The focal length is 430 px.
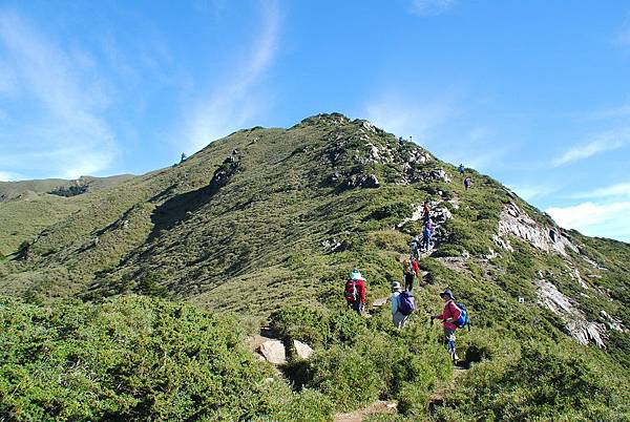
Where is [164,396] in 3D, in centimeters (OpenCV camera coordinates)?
(-224, 276, 640)

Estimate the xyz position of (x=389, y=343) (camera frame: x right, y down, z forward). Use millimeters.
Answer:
(1944, 3488, 11305)

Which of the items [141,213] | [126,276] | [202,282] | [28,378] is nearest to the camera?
[28,378]

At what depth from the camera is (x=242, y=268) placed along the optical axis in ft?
108

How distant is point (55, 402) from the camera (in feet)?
17.8

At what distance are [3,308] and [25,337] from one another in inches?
47.3

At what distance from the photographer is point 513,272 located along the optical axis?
1081 inches

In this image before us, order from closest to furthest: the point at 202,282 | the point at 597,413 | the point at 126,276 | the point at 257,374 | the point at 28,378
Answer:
the point at 28,378 → the point at 597,413 → the point at 257,374 → the point at 202,282 → the point at 126,276

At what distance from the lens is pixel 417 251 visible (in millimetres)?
22984

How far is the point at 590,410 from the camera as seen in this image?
21.6ft

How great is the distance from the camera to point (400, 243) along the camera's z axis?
26094mm

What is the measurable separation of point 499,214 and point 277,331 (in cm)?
2867

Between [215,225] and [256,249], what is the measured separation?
51.5 feet

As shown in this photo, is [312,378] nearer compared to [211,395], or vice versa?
[211,395]

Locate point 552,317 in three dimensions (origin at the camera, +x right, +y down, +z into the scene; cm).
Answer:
(1291, 578, 2336)

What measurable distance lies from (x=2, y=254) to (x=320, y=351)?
83.6 meters

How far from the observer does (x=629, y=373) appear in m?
20.9

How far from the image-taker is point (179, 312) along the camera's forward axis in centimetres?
979

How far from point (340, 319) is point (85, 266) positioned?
180ft

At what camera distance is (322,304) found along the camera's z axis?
1556cm

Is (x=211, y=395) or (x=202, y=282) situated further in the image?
(x=202, y=282)

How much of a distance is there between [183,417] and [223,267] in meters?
30.6
